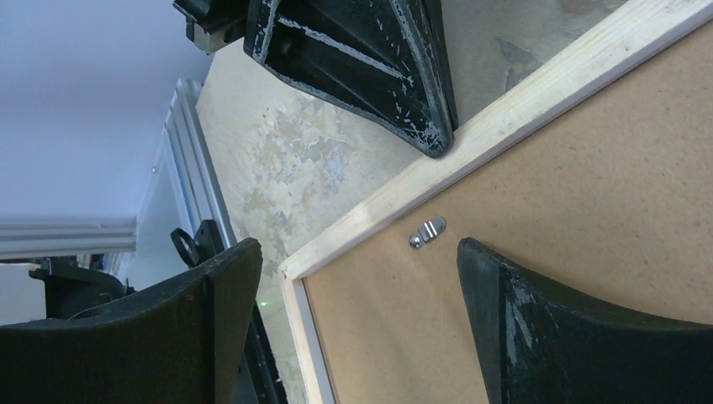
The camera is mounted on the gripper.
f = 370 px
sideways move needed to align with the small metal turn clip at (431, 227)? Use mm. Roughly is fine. Probably 33mm to the right.
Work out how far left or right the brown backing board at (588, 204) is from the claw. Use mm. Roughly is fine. My estimate is 77mm to the right.
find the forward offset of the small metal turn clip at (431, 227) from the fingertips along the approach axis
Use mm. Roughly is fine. Around 16mm to go.
